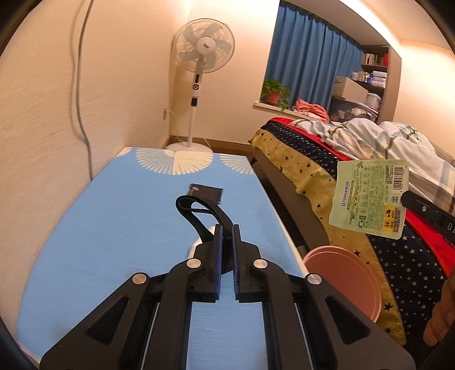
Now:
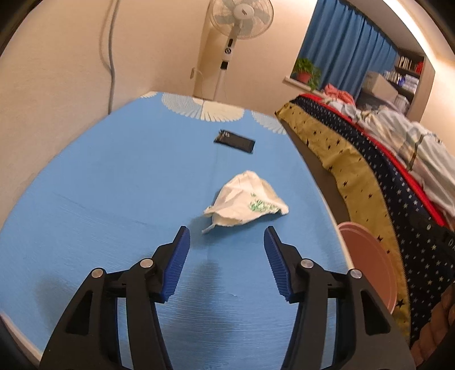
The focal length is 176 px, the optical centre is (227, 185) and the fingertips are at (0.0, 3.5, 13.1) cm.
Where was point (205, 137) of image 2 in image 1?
[177, 193]
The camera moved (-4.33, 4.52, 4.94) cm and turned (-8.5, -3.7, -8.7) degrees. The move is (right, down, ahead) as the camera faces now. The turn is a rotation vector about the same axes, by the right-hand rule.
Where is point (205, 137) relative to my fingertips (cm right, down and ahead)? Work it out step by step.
In image 1: (177, 193)
Lens distortion: too large to triangulate
Depth by eye ≈ 35.1 cm
Right of the camera ≈ -4.5 cm
Down from the camera ≈ -9.9 cm
Offset = (right, down, depth) - fingertips = (-4.5, -9.9, 35.1) - (0.0, 3.5, 13.1) = (-4.5, -13.4, 22.0) cm
Between the fingers? no
